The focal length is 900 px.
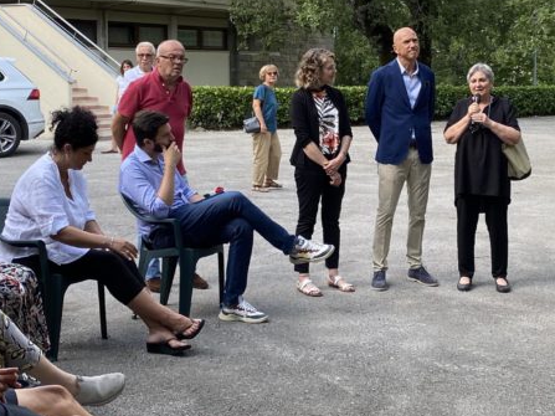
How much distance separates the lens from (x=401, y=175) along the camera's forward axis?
6.89 meters

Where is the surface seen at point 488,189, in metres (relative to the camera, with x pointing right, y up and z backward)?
(1.57, 0.14, -6.66)

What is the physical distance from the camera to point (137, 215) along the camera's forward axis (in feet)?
19.2

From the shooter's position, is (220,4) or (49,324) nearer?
(49,324)

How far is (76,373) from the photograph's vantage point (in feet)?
16.2

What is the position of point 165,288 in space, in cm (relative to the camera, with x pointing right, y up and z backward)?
(-77, -55, -619)

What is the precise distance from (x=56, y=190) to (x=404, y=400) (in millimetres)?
2250

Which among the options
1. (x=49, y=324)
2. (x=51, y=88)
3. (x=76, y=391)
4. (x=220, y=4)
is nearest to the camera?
(x=76, y=391)

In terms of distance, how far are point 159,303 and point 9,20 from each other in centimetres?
2040

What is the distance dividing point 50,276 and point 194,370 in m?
0.97

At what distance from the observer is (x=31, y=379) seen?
3.75 meters

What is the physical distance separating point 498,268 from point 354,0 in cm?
2343

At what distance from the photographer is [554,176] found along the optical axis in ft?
46.4

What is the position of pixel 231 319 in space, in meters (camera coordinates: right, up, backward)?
(-0.30, -0.74, -5.96)

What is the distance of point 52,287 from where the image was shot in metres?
5.06

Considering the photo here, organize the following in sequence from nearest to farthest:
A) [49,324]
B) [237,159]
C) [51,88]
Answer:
1. [49,324]
2. [237,159]
3. [51,88]

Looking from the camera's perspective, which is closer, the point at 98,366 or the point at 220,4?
the point at 98,366

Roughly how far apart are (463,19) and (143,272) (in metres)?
25.5

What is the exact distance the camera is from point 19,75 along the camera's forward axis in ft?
54.5

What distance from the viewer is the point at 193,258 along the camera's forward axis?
228 inches

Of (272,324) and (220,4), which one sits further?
(220,4)

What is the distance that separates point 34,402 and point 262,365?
197 cm

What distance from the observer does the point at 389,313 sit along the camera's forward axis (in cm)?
617
